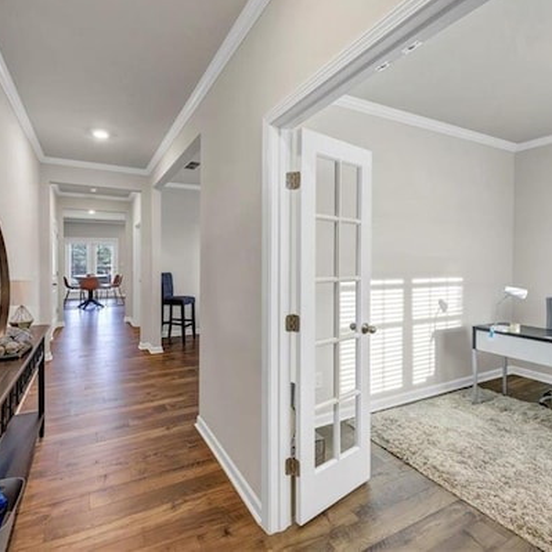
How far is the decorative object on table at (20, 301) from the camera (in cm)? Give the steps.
Opposite edges: (21, 280), (21, 327)
Real span ≈ 33.3 cm
Span in pixels = 327 - 280 = 47 px
Focal length ≈ 330 px
Depth = focal length × real span / span in pixels = 330 × 33.3 / 47 = 233.8 cm
